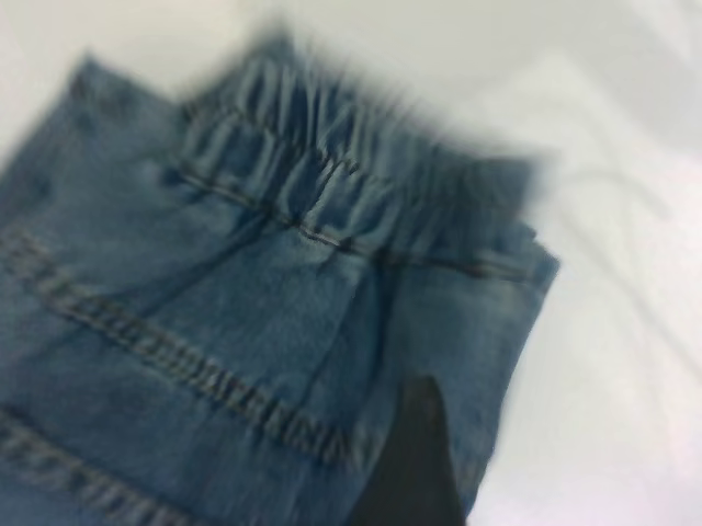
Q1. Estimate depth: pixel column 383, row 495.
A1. ~8.7 centimetres

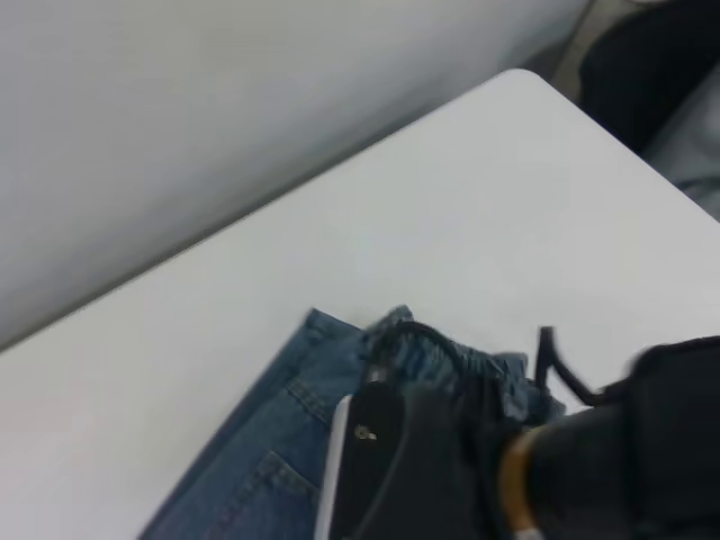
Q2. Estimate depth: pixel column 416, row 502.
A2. ~8.9 centimetres

